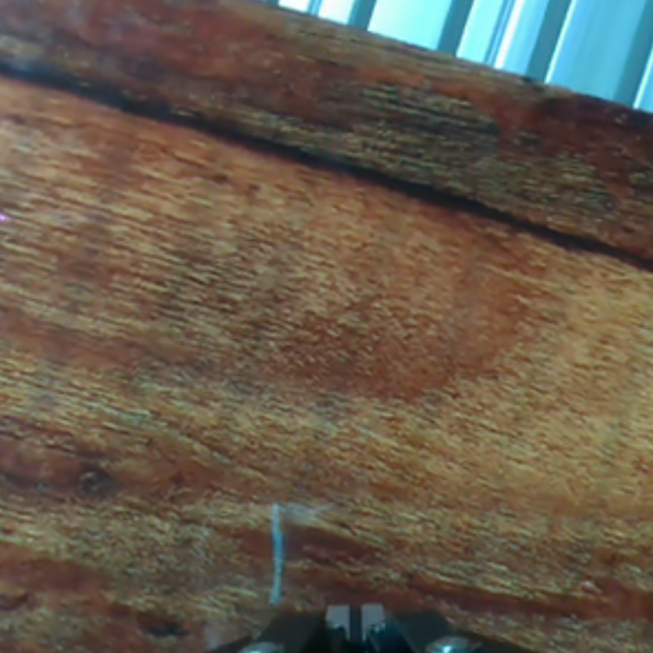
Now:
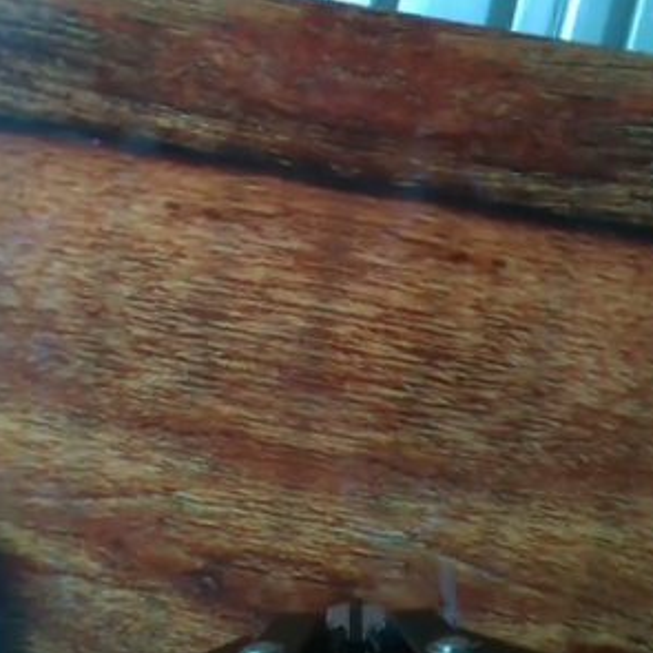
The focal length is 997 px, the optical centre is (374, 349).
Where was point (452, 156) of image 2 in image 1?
[223, 95]
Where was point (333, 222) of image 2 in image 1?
[118, 137]
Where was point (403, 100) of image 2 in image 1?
[187, 47]
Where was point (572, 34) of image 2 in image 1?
[325, 14]
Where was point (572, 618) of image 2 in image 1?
[287, 500]
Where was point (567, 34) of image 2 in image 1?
[322, 13]
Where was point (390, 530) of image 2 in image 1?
[138, 408]
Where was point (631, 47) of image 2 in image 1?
[371, 29]
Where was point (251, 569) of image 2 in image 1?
[8, 434]
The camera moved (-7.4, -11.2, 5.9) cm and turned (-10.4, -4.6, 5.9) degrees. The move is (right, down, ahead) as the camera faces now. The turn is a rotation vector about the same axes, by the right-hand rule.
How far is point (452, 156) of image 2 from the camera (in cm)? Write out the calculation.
Same point in image 1: (223, 95)
Lens distortion: small
With the camera's turn undone = (223, 95) rotated by (10.4, 4.6, -5.9) degrees = (261, -91)
Shift in y = -91 - 156 = -247 px
Pixels from centre = -91 - 349 = -440 px
Depth = (focal length * move down - pixels from centre * move ahead) / shift = (997 * (-11.2) - (-440) * 5.9) / (-247) = (-11166.4 - (-2596)) / (-247) = -8570.4 / (-247) = 34.7 cm
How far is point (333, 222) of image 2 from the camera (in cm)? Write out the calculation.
Same point in image 1: (118, 137)
Lens distortion: small
With the camera's turn undone = (118, 137) rotated by (10.4, 4.6, -5.9) degrees = (160, -31)
Shift in y = -31 - 222 = -253 px
Pixels from centre = -31 - 349 = -380 px
Depth = (focal length * move down - pixels from centre * move ahead) / shift = (997 * (-11.2) - (-380) * 5.9) / (-253) = (-11166.4 - (-2242)) / (-253) = -8924.4 / (-253) = 35.3 cm
